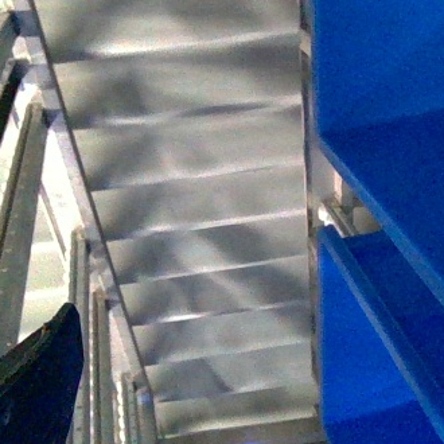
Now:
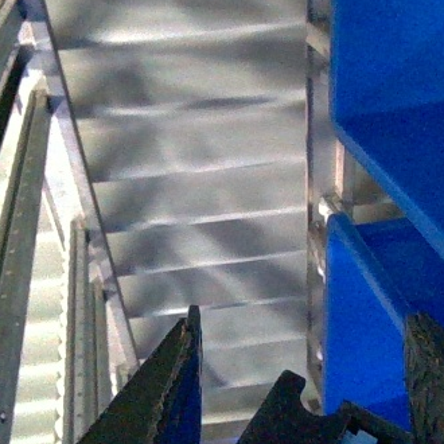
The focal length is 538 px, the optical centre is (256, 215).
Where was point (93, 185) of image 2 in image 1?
[92, 195]
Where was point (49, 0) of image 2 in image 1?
[42, 15]
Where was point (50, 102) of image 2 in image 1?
[46, 116]
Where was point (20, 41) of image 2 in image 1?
[15, 55]
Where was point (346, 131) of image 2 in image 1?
[329, 144]
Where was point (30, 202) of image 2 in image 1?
[24, 219]
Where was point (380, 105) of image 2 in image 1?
[365, 117]
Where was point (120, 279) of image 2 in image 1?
[122, 287]
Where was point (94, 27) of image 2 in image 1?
[90, 39]
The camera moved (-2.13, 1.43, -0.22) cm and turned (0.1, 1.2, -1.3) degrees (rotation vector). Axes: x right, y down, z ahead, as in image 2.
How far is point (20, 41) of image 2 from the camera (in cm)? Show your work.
Match in image 1: (15, 55)
Lens distortion: small
Corrected for the turn = (15, 55) rotated by (-0.1, -1.2, 1.3) degrees = (5, 49)
Disparity in x = 5 - 20 = -15 px
Pixels from centre = 5 - 256 = -251 px
Depth = (focal length · move right - pixels from centre · move ahead) / disparity = (538 · (-2.13) - (-251) · (-0.22)) / (-15) = (-1145.94 - 55.22) / (-15) = -1201.16 / (-15) = 80.1 cm
